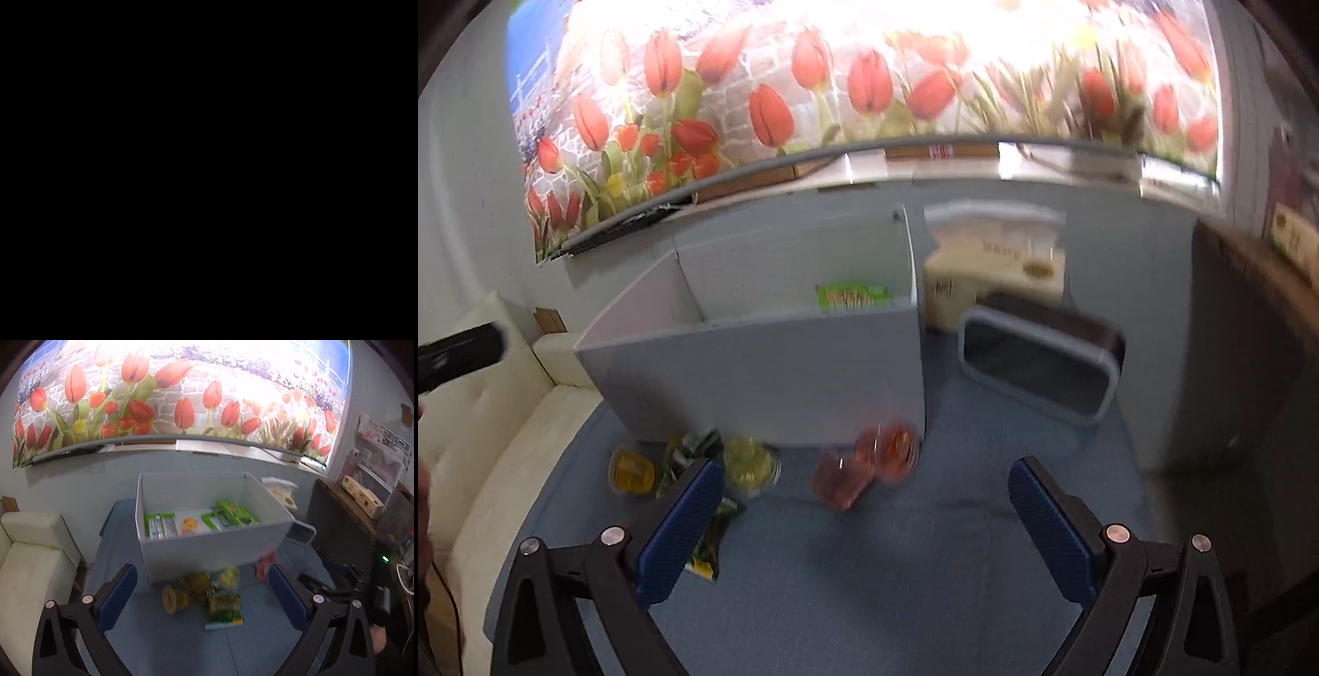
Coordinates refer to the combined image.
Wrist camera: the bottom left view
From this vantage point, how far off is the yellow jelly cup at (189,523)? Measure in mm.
Approximately 360 millimeters

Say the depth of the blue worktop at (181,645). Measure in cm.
Approximately 19 centimeters

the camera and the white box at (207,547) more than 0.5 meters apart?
No

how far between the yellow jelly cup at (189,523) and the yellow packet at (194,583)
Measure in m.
Approximately 0.14 meters

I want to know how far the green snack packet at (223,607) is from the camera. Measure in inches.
Approximately 9 inches

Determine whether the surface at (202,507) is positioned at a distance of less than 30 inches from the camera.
Yes

